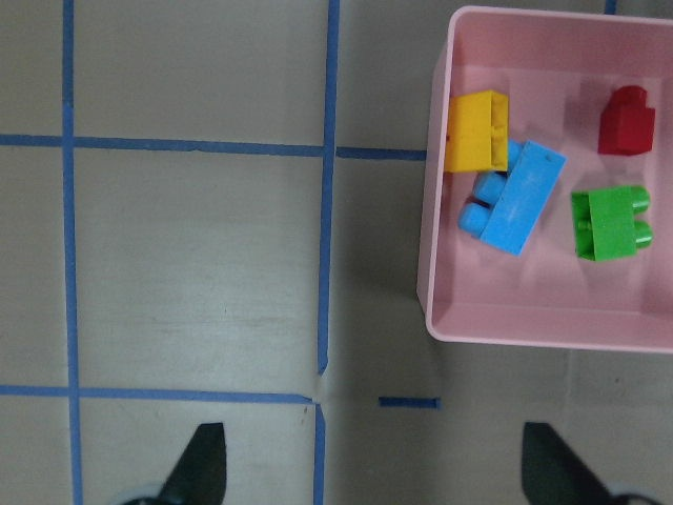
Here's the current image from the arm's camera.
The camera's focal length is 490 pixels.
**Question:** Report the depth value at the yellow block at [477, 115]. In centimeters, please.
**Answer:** Approx. 42.0 cm.

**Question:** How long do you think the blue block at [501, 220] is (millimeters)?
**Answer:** Approx. 94 mm.

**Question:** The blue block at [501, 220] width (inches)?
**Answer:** Approx. 2.4 in.

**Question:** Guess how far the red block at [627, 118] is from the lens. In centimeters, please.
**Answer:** Approx. 41.7 cm.

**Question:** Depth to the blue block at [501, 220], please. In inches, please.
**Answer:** Approx. 16.9 in.

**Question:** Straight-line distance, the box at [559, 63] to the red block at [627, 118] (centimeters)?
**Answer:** Approx. 7.5 cm.

